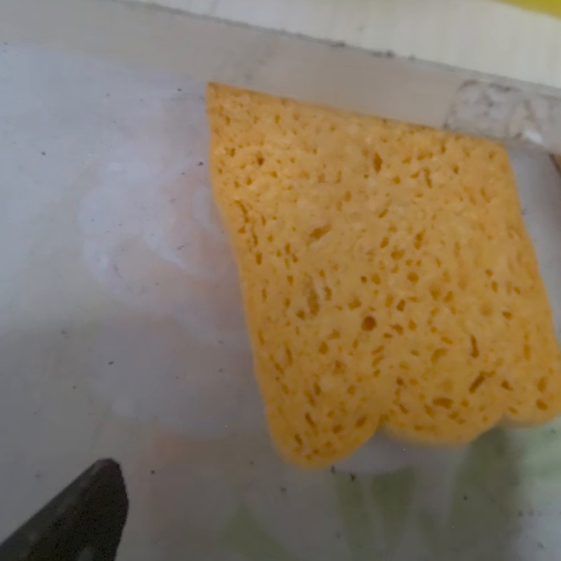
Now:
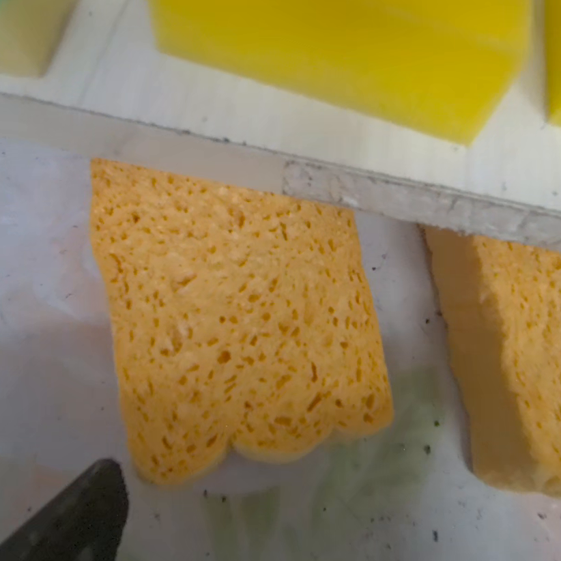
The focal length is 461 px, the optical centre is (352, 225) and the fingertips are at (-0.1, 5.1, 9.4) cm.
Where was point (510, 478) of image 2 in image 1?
out of view
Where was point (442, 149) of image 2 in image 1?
out of view
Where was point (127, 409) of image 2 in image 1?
[265, 379]
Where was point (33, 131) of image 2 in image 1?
[155, 52]
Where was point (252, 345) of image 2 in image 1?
[400, 311]
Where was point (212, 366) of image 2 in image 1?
[356, 333]
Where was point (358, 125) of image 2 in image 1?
[554, 34]
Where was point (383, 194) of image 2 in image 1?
out of view
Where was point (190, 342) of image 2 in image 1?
[328, 304]
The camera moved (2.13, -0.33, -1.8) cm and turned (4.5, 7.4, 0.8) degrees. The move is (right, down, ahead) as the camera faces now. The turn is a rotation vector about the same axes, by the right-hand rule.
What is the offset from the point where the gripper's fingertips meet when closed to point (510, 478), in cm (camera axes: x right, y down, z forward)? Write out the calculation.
In image 1: out of view, so can't triangulate
Depth by eye ≈ 12.2 cm
Right of the camera ≈ 4.2 cm
Down from the camera ≈ 6.3 cm
Offset = (right, down, depth) - fingertips = (4.2, 6.3, 12.2) - (-0.1, 5.1, 9.4) = (4.3, 1.2, 2.8) cm
Would closing now pinch that exact spot? no
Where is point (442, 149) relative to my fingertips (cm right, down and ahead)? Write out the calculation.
In image 1: out of view, so can't triangulate
Depth by eye ≈ 10.1 cm
Right of the camera = (x - centre x) · depth / focal length = (442 - 352) · 10.1 / 461 = 2.0 cm
Down from the camera = (y - centre y) · depth / focal length = (149 - 225) · 10.1 / 461 = -1.7 cm
Offset = (right, down, depth) - fingertips = (2.0, -1.7, 10.1) - (-0.1, 5.1, 9.4) = (2.1, -6.8, 0.7) cm
Would closing now pinch that exact spot? no
